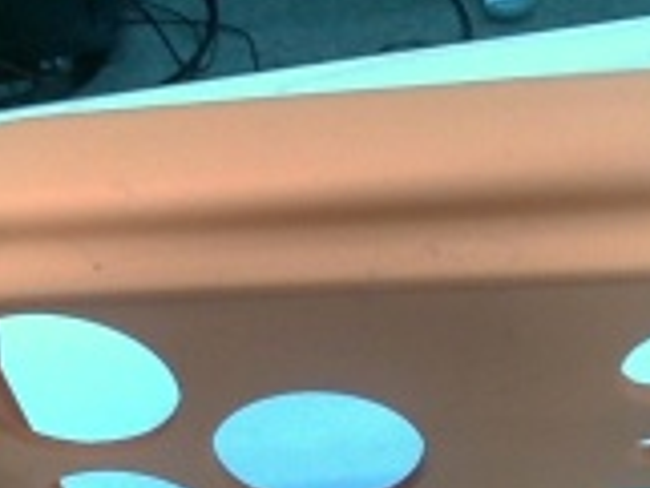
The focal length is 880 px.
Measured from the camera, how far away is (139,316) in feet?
0.193

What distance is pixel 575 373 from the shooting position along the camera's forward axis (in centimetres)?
6.2

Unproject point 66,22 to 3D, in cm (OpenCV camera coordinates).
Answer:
(-36.6, -31.3, 123.6)

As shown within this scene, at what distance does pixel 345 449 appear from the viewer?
21.9 centimetres

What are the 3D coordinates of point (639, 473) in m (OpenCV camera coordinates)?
(0.025, 0.018, 0.070)

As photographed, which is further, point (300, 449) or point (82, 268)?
point (300, 449)

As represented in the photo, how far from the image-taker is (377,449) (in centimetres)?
21.8

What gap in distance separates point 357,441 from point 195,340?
0.547 ft

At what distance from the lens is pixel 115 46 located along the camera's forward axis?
1.334 m

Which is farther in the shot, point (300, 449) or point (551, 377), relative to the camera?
point (300, 449)

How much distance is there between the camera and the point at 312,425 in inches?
8.82

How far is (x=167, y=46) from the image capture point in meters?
1.329

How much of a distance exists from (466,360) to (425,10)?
4.467 ft

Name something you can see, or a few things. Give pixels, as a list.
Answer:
- orange phone case (385, 477)

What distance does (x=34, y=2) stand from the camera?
1202 millimetres

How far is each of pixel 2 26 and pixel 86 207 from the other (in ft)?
4.183

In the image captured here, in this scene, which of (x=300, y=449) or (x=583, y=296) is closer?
(x=583, y=296)
